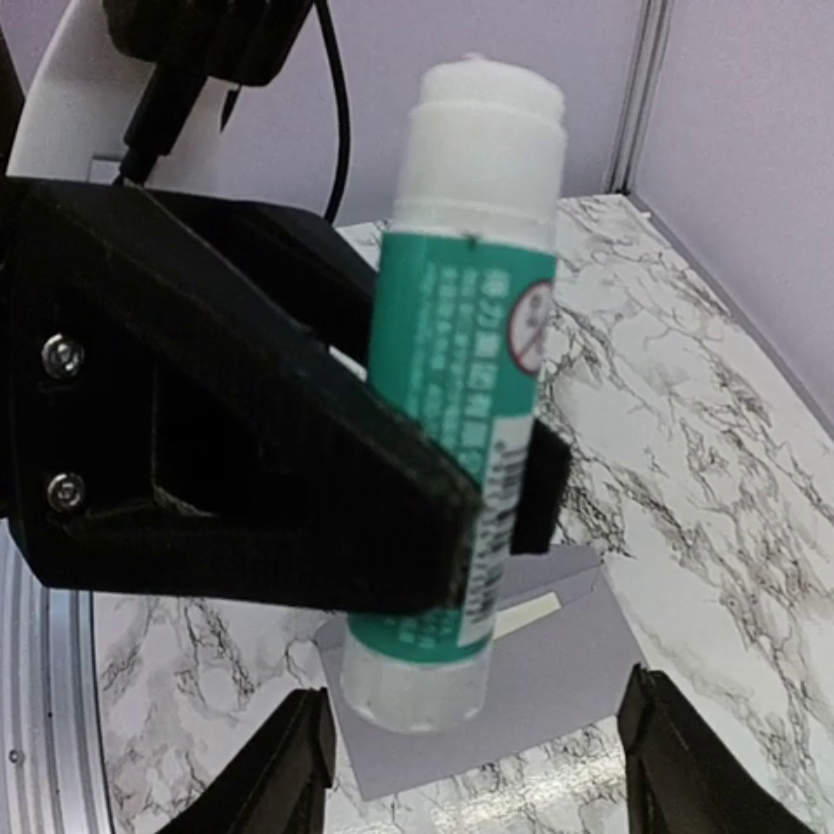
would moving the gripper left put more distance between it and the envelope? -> yes
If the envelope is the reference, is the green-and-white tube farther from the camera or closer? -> closer
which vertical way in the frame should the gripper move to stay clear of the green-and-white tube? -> down
